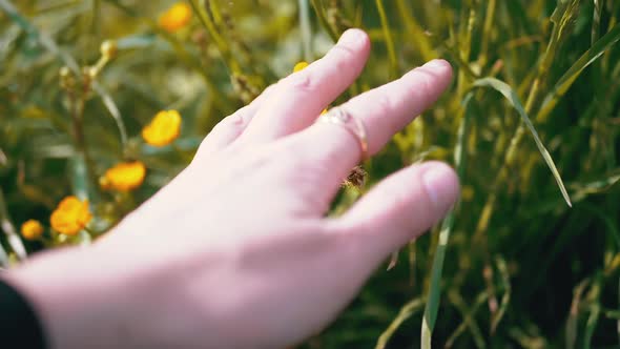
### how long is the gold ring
0.7 inches.

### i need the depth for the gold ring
13.2 inches.

